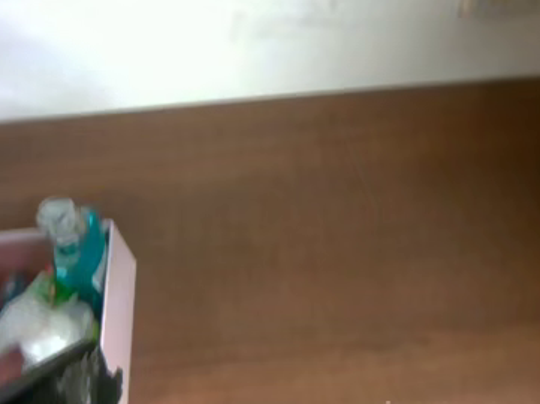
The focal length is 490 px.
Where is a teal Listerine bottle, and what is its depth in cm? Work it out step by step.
Position in the image: (69, 222)
Edges: (54, 262), (105, 251)
Size in pixels = sqrt((105 - 54)^2 + (262 - 251)^2) = 52 px
Actual size: about 4.6 cm
Distance = focal length * actual size / size in pixels = 490 * 4.6 / 52 = 43.3 cm
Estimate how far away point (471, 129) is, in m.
0.764
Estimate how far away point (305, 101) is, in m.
0.781
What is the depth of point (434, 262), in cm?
61.5
